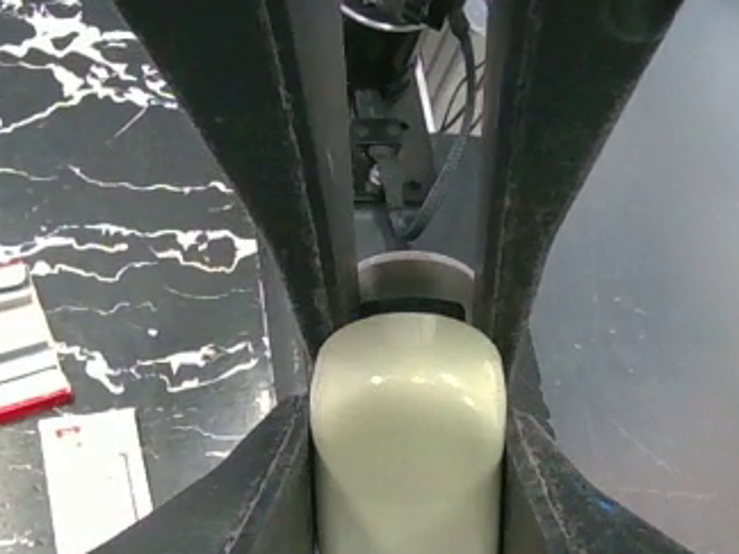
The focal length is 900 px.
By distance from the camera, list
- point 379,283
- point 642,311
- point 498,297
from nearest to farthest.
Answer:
point 498,297, point 379,283, point 642,311

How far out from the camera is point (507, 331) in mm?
135

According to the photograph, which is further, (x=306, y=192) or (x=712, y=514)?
(x=712, y=514)

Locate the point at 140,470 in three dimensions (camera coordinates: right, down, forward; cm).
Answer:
(-9.7, 8.2, 38.2)

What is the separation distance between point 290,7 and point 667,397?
0.432 metres

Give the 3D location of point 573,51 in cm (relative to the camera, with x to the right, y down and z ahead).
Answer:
(2.2, -2.4, 9.6)

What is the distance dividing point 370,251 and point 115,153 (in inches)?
5.51

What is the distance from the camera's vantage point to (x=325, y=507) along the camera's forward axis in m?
0.130

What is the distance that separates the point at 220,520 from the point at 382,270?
83 mm

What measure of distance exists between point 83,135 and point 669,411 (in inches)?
13.43

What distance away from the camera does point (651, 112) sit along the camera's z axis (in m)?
0.582

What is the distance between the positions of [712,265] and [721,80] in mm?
157

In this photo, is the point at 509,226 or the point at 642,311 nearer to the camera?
the point at 509,226

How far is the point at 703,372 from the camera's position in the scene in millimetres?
494

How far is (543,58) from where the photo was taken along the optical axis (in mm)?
96

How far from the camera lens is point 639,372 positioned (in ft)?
1.583

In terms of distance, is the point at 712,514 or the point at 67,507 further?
the point at 712,514

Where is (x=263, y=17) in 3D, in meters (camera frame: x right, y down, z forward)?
(-0.011, -0.026, 0.093)

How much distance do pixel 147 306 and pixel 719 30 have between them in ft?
1.505

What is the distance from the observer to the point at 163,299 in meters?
0.434

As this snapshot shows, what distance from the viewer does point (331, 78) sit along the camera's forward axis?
4.80 inches

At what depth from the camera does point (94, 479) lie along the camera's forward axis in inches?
14.76

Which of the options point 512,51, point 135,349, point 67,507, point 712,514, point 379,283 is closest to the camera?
point 512,51
